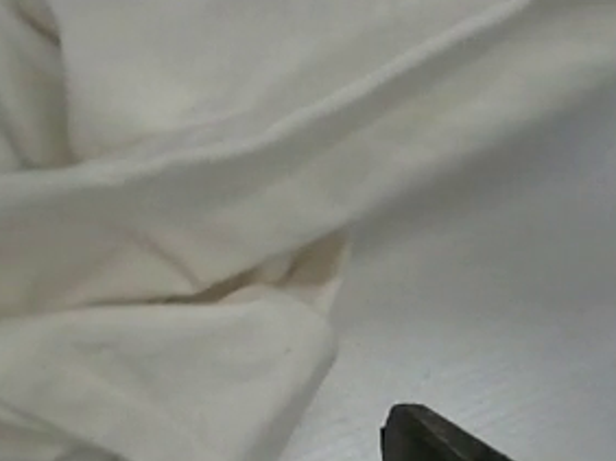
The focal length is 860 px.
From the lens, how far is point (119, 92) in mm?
284

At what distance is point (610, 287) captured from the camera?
37.3cm

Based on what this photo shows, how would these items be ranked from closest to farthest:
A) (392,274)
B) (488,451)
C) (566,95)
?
1. (488,451)
2. (566,95)
3. (392,274)

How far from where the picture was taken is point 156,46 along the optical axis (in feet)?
0.958

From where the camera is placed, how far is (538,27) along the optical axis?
24.2cm

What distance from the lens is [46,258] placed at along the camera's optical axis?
0.326m

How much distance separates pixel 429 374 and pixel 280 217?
0.108m

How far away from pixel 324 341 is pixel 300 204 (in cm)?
4.6

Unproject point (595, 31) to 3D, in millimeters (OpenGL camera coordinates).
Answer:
(73, 51, -242)

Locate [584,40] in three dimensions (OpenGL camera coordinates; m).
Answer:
(0.071, 0.049, -0.243)

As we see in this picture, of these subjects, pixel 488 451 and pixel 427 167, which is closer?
pixel 488 451

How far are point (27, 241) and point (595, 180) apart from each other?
233mm

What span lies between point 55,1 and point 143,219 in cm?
9.6

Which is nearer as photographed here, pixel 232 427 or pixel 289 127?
pixel 289 127

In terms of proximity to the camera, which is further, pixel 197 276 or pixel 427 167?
pixel 197 276

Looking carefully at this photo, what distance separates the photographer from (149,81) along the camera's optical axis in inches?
11.24

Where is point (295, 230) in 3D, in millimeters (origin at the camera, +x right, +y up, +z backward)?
(-5, 0, -290)

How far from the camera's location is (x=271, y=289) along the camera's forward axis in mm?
294

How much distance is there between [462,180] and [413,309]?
57 mm

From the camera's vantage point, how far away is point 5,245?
32.6 centimetres

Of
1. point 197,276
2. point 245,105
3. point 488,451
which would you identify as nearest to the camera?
point 488,451

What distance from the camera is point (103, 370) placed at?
27.7 centimetres

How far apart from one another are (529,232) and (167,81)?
167 mm
